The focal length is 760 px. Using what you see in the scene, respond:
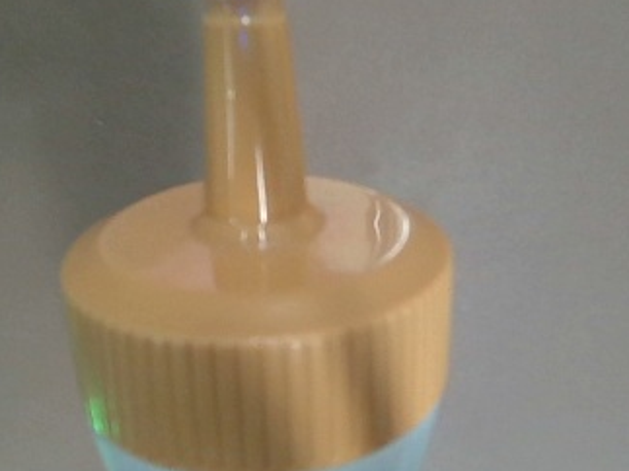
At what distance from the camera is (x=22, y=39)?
28.0 centimetres

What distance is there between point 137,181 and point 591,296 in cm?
23.3

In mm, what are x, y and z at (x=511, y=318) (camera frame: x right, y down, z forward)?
(104, 44, 392)

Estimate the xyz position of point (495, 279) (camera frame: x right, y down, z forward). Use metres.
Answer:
(0.091, 0.022, 0.372)

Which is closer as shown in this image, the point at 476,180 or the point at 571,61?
the point at 571,61

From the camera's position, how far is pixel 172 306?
96 mm

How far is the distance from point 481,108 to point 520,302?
122 mm

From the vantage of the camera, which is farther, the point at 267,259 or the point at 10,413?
the point at 10,413

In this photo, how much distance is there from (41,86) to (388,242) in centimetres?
14.9

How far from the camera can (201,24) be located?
11.00 inches

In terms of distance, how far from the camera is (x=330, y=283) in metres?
0.103

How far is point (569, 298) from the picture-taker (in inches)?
15.15

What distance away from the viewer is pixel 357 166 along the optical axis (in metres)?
0.324

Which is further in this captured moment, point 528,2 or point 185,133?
point 185,133

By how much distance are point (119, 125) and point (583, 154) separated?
0.196 meters

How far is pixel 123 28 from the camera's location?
0.916 ft

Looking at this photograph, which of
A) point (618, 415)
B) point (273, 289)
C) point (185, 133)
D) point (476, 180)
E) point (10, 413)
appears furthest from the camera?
point (618, 415)

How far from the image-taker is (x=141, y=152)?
0.314 meters

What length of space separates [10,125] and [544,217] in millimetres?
234

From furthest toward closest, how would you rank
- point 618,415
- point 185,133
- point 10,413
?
point 618,415 > point 10,413 > point 185,133

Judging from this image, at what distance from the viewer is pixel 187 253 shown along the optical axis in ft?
0.355

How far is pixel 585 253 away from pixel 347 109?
0.146 meters

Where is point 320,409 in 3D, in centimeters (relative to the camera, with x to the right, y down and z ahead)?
(0.1, 2.2, 9.6)
